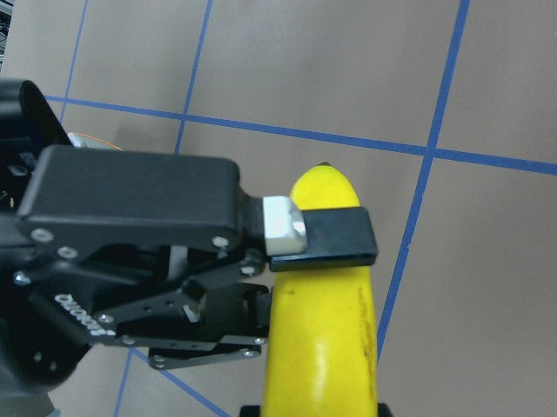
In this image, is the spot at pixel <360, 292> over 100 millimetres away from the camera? Yes.
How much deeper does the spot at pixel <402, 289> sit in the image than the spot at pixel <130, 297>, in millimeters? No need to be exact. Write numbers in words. Two hundred eighty-seven millimetres.
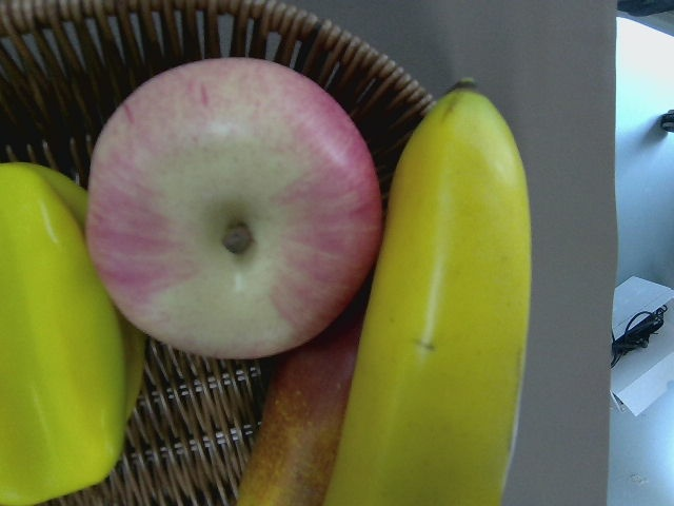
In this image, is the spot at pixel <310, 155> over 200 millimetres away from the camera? No.
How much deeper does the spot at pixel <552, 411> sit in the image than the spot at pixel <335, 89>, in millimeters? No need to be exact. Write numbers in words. Eighty-two millimetres.
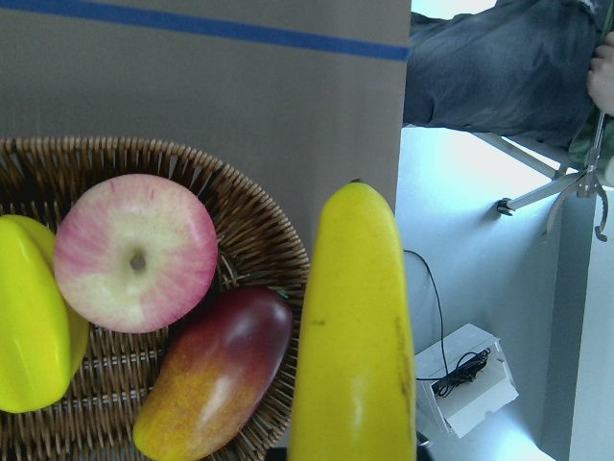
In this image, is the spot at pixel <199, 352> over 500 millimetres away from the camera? No.
